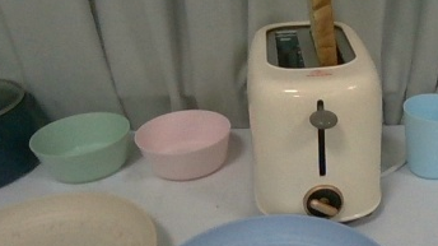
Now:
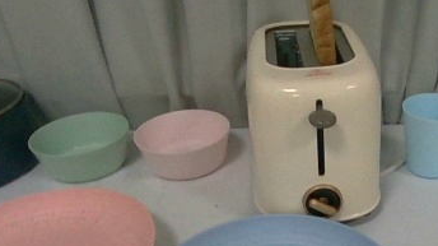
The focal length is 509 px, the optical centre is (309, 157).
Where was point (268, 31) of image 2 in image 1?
[269, 31]
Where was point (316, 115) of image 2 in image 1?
[317, 115]
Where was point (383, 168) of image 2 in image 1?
[384, 169]
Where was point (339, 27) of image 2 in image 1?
[340, 28]
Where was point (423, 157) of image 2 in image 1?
[424, 157]
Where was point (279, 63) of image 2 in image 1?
[280, 63]
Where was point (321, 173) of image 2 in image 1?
[322, 174]
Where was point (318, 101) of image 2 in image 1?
[319, 101]
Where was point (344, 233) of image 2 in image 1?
[345, 234]
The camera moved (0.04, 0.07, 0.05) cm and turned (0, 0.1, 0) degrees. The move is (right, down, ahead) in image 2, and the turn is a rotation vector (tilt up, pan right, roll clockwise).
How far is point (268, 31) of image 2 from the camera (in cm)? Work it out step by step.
Match in image 1: (269, 31)
Lens distortion: small
Corrected for the turn = (269, 31) rotated by (0, -0.1, 0) degrees = (268, 31)
Disparity in x = 268 − 268 = 0 px, too small to triangulate
Estimated depth ≈ 60.0 cm
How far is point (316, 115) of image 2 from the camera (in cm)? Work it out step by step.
Match in image 1: (317, 115)
Lens distortion: small
Corrected for the turn = (317, 115) rotated by (0, -0.1, 0) degrees = (316, 115)
Disparity in x = 316 − 316 = 0 px, too small to triangulate
Estimated depth ≈ 44.6 cm
